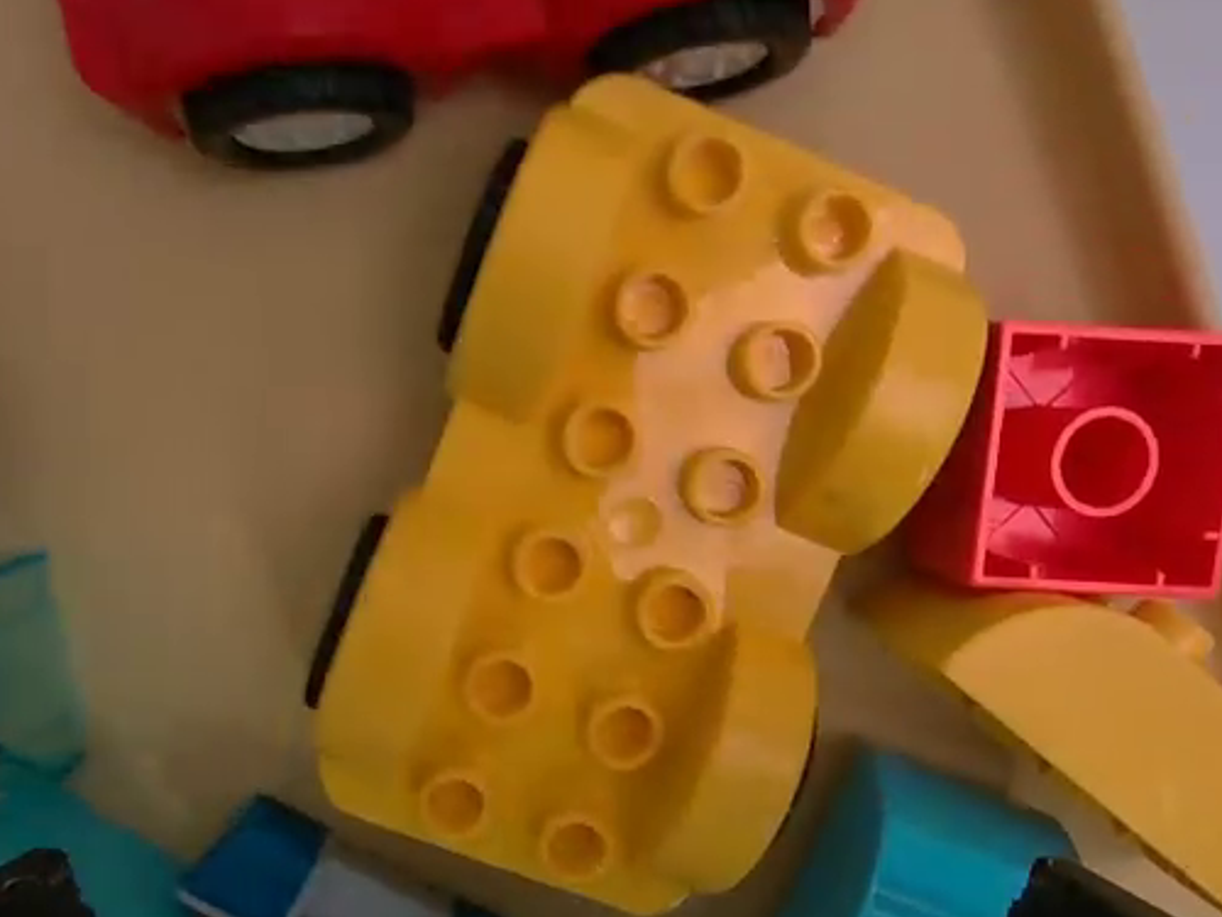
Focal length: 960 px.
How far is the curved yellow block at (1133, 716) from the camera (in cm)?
11.5
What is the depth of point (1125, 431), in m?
0.12
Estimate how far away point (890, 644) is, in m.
0.13
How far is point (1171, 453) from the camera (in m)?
0.12
